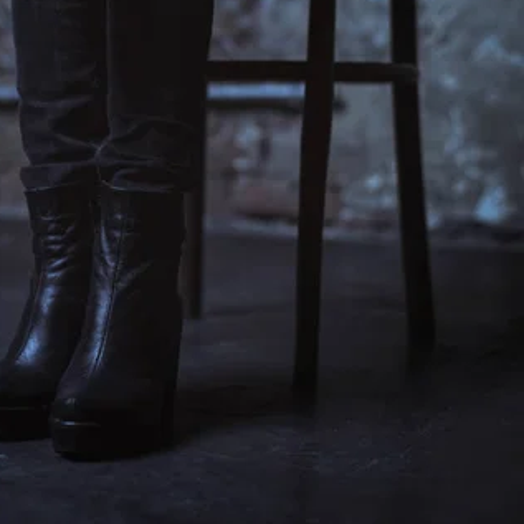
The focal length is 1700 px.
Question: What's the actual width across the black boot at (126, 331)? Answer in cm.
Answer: 8.8 centimetres.

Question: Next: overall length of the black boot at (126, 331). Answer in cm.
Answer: 25.2 centimetres.

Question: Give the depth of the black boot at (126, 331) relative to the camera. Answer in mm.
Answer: 1587 millimetres.

